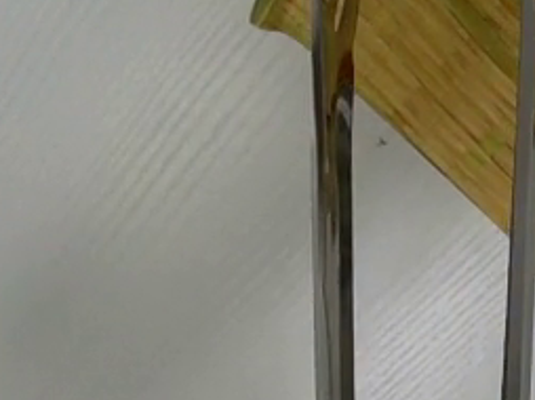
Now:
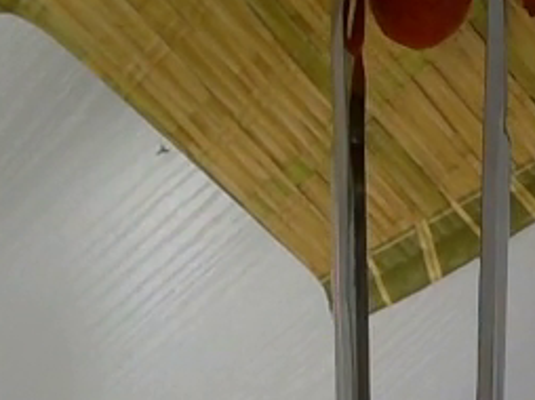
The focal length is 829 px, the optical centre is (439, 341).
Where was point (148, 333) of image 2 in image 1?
[370, 307]
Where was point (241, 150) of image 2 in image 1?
[445, 129]
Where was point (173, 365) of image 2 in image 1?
[391, 336]
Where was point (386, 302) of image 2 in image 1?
out of view
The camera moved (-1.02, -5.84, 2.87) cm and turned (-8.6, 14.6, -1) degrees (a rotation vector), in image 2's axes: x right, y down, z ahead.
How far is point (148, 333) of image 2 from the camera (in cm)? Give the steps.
In image 1: (370, 307)
Lens distortion: small
Without the rotation = (370, 307) rotated by (8.6, -14.6, 1) degrees = (146, 171)
Parallax in y = 171 - 333 = -162 px
Pixels from centre = 171 - 341 = -170 px
Depth = (focal length * move down - pixels from centre * move ahead) / parallax = (829 * (-5.84) - (-170) * 2.87) / (-162) = (-4841.36 - (-487.9)) / (-162) = -4353.46 / (-162) = 26.9 cm
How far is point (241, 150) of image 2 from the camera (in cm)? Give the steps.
In image 1: (445, 129)
Lens distortion: small
Without the rotation = (445, 129) rotated by (8.6, -14.6, 1) degrees = (229, -22)
Parallax in y = -22 - 150 = -172 px
Pixels from centre = -22 - 341 = -363 px
Depth = (focal length * move down - pixels from centre * move ahead) / parallax = (829 * (-5.84) - (-363) * 2.87) / (-172) = (-4841.36 - (-1041.81)) / (-172) = -3799.55 / (-172) = 22.1 cm
